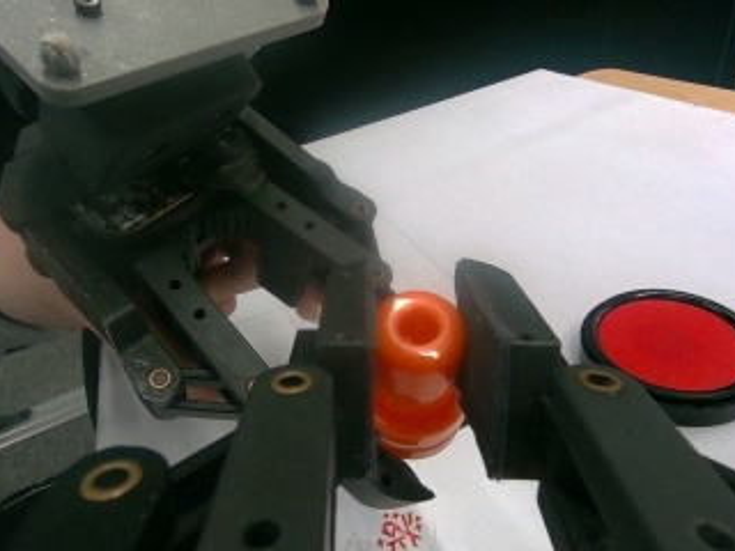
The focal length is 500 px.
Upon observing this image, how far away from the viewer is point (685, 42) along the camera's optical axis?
1047 mm

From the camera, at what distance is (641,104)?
44.4 cm

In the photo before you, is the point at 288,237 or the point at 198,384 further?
the point at 288,237

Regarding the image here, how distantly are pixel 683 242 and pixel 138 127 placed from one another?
287mm

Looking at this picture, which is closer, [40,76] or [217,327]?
[40,76]

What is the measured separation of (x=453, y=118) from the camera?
492 millimetres

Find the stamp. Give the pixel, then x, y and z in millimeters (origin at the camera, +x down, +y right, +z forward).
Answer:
[419, 370], at (17, 9, 87)

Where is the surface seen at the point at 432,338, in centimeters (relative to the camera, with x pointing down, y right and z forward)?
(1.1, 1.1, 8.6)

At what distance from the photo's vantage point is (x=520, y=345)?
0.069 meters

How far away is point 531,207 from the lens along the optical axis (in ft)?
1.104

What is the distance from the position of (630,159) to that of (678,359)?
0.711 feet

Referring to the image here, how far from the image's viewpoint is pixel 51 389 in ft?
4.188

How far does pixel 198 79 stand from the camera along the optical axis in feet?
0.340

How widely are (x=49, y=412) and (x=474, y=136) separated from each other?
124.4cm

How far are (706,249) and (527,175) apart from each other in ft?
0.448

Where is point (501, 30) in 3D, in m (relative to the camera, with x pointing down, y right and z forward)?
(-0.387, 0.213, 0.783)

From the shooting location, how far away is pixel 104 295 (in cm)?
11.4
